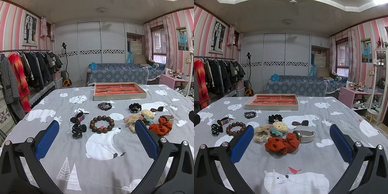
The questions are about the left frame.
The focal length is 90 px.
From where this photo was taken, how far away is the empty tray seen at 119,98?
[A] 526 mm
[B] 1123 mm

[A] 526 mm

How much extra distance from the camera does the surface at 138,65 have compared with the beads seen at 101,124?
[A] 2939 mm
[B] 5116 mm

[A] 2939 mm

Is the surface at 18,104 or is the bedspread seen at 81,171 the farther one from the camera?
[A] the bedspread seen at 81,171
[B] the surface at 18,104

[B] the surface at 18,104

Depth to the surface at 97,100, please.
[A] 535 mm
[B] 1104 mm

[A] 535 mm

How much further from the lens than the surface at 88,98 is the surface at 96,17?
[A] 1442 mm
[B] 2093 mm

[B] 2093 mm

How far is it from the surface at 88,98 over to the empty tray seen at 119,98?
[A] 187 mm
[B] 105 mm
[C] 59 mm

[A] 187 mm

How far is the surface at 166,63 from where the picture was taken?
[A] 2052 mm
[B] 480 mm
[C] 993 mm
[D] 232 mm

[A] 2052 mm

